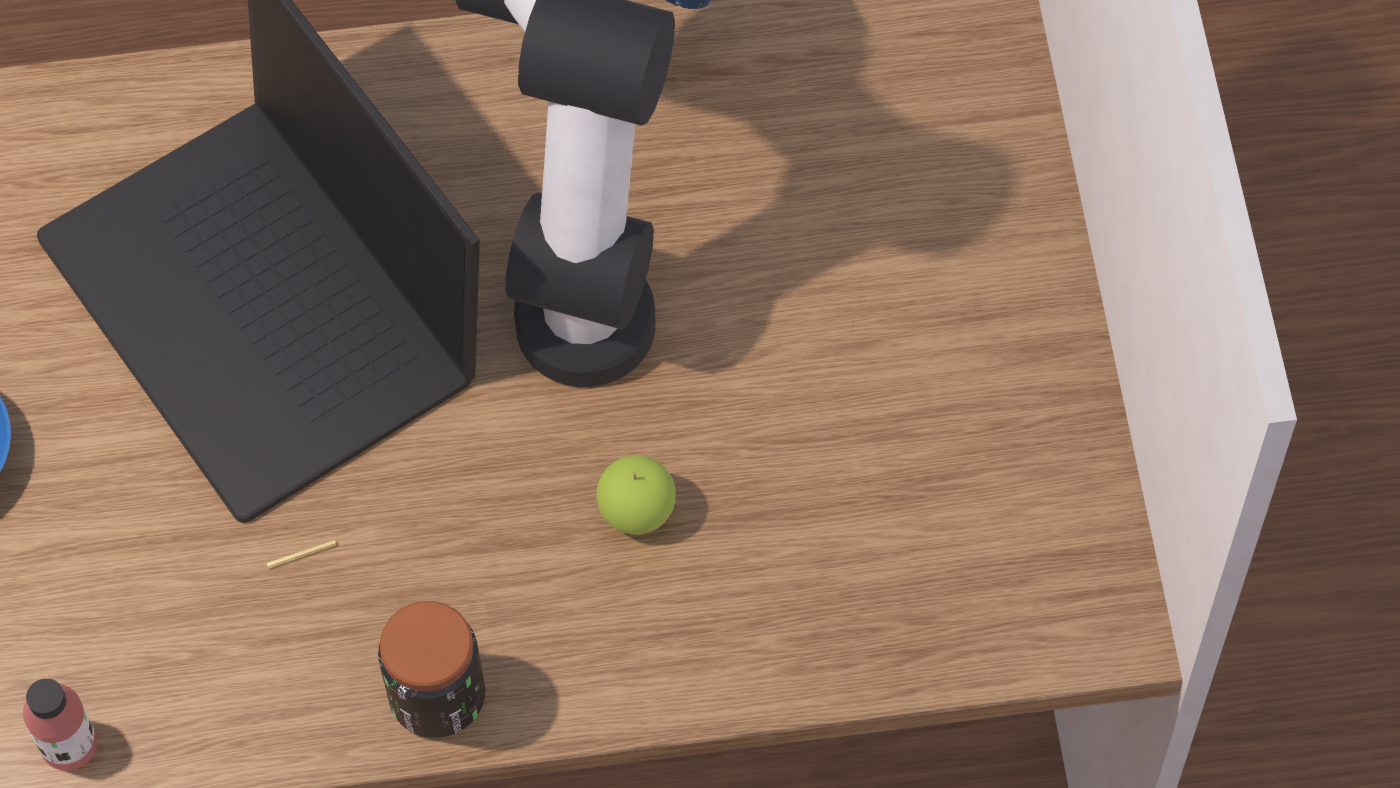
The camera sees the bottle at (59,725) at a depth of 2.6 m.
Along the camera's viewing axis, the jar at (431,669) is 2.6 m out.
In this image, the depth of pixel (699,387) is roughly 2.9 m.
The distance of the laptop at (281,277) from the jar at (431,669) is about 0.5 m.
